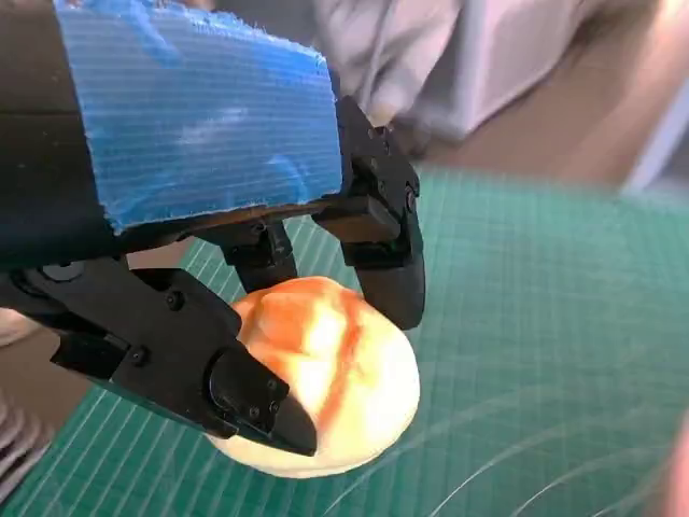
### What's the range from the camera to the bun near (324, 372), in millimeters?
Along the camera's viewing axis, the bun near (324, 372) is 95 mm out.

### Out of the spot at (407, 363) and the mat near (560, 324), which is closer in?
Comparing how far the spot at (407, 363) and the mat near (560, 324) are from the camera, the nearer is the spot at (407, 363).

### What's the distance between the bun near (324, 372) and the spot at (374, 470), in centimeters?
The direct distance between the bun near (324, 372) and the spot at (374, 470) works out to 13.8 cm.

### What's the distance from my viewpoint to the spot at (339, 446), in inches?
The spot at (339, 446) has a depth from the camera of 3.7 in.

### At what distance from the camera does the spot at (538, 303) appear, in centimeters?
The spot at (538, 303) sits 26.6 cm from the camera.

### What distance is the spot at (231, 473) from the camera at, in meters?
The spot at (231, 473) appears at a camera distance of 0.211 m.

